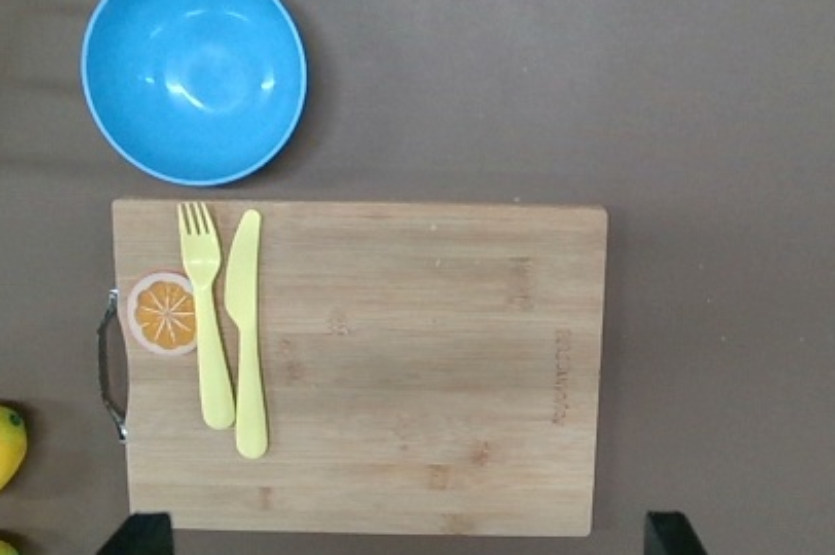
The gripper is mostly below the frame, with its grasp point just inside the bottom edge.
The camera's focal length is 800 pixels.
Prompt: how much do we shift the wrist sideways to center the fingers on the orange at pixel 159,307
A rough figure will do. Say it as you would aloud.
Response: Left nineteen centimetres.

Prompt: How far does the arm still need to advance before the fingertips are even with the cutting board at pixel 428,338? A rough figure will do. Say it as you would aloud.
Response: Thirty-seven centimetres.

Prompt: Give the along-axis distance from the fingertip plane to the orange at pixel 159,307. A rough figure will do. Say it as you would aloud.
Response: Thirty-seven centimetres.

